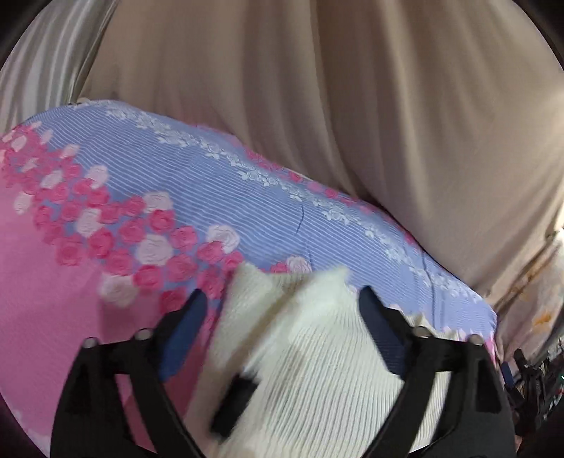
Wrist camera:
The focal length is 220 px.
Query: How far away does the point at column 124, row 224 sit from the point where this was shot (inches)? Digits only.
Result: 7.3
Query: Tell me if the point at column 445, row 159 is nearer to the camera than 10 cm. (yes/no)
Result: No.
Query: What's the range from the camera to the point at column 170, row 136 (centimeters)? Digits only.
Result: 29.6
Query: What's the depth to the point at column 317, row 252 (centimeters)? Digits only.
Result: 30.1
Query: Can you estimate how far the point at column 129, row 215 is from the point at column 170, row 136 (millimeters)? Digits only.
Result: 171
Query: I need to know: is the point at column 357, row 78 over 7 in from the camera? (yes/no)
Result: Yes.
